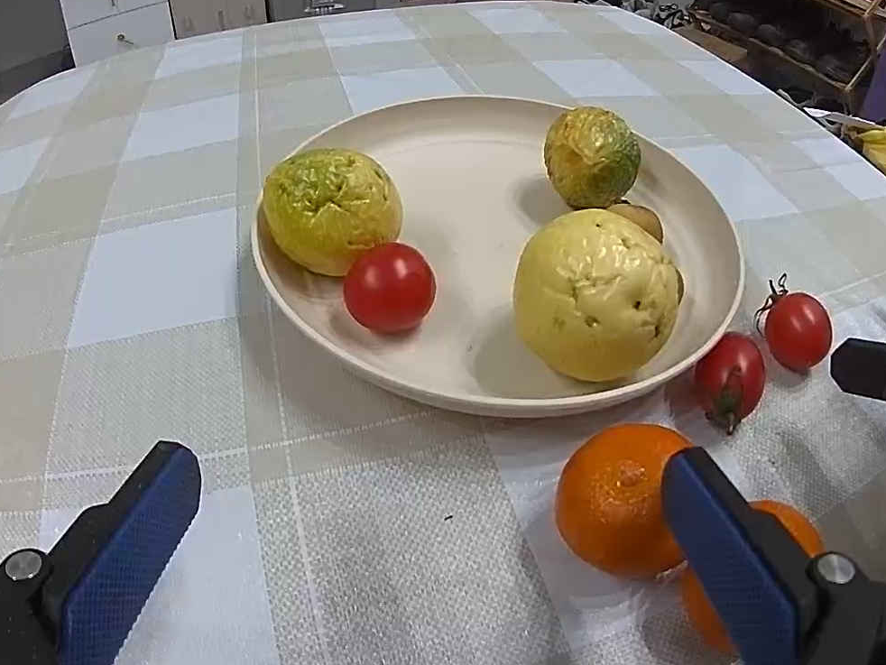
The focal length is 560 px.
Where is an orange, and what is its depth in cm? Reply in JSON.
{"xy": [606, 500], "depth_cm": 14.0}
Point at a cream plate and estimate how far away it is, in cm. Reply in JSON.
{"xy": [466, 161], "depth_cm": 31.5}
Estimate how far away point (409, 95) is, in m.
0.407
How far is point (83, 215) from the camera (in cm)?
29.3
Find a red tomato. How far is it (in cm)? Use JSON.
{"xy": [391, 284], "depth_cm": 20.9}
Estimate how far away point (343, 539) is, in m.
0.163
